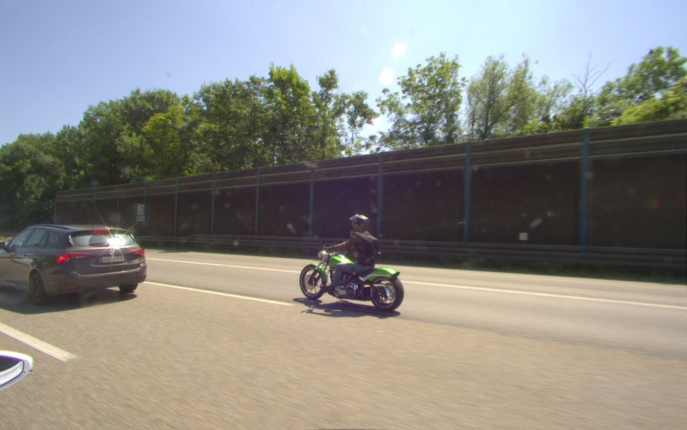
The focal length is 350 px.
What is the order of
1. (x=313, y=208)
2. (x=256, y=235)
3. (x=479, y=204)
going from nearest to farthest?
1. (x=479, y=204)
2. (x=313, y=208)
3. (x=256, y=235)

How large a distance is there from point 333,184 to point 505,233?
8391mm

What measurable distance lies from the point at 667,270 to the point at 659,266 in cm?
72

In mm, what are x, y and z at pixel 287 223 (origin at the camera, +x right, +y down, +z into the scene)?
(-3119, 71, 19495)

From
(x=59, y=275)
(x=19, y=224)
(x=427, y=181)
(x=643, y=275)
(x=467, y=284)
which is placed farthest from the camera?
(x=19, y=224)

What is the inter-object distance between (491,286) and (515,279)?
177cm

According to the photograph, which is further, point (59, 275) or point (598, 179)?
point (598, 179)

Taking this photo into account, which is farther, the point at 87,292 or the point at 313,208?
the point at 313,208

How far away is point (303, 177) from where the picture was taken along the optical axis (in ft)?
62.8

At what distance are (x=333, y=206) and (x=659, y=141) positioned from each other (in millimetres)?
12713

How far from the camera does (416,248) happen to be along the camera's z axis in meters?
14.1

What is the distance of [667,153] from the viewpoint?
37.0 feet

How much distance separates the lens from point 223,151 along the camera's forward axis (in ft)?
97.9

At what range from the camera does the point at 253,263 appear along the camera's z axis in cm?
1414

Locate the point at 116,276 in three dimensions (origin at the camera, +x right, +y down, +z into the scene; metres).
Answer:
(-4.22, 0.97, 6.53)

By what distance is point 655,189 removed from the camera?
37.3 ft

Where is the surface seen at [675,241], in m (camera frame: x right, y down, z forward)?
(10.42, 0.60, 11.05)

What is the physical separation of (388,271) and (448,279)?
4.75 meters

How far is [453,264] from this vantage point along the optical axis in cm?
1365

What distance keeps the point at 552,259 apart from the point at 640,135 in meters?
4.93

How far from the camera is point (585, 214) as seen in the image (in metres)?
12.3

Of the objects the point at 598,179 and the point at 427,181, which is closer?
the point at 598,179

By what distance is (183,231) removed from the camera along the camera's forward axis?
80.2ft
